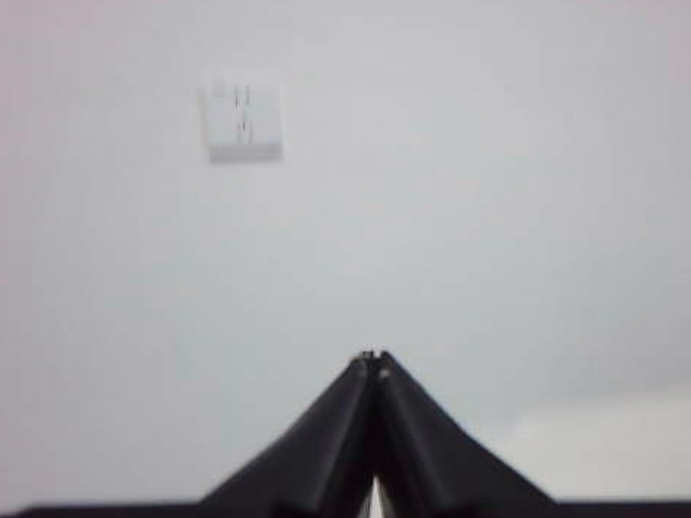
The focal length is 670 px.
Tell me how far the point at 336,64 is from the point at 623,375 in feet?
1.82

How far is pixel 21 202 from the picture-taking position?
0.75 m

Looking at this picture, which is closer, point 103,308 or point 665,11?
point 103,308

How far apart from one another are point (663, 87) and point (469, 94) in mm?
269

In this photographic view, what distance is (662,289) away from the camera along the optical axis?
0.89m

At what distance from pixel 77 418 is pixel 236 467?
192mm

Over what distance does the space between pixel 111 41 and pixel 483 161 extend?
1.508ft

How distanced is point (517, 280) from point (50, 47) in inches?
24.14

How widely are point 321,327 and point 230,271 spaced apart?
0.428 feet

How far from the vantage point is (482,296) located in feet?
2.80

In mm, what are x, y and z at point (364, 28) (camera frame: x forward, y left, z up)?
(801, -23, 279)

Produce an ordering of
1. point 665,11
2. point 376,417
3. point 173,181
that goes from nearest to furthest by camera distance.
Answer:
1. point 376,417
2. point 173,181
3. point 665,11

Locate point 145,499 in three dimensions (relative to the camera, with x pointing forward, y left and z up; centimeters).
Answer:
(81.8, 23.7, -28.6)

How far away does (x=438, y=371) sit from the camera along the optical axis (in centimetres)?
85.3

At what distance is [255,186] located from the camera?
79.5cm

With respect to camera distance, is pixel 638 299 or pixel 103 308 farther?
pixel 638 299

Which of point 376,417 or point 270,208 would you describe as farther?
point 270,208

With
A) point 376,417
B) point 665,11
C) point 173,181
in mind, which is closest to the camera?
point 376,417

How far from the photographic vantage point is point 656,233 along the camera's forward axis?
2.885 feet

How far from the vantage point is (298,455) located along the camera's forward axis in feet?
0.30

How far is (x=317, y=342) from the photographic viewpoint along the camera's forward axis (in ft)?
2.71

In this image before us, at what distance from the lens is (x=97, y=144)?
0.76m

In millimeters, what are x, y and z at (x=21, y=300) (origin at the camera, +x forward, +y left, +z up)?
(761, 358, -46)
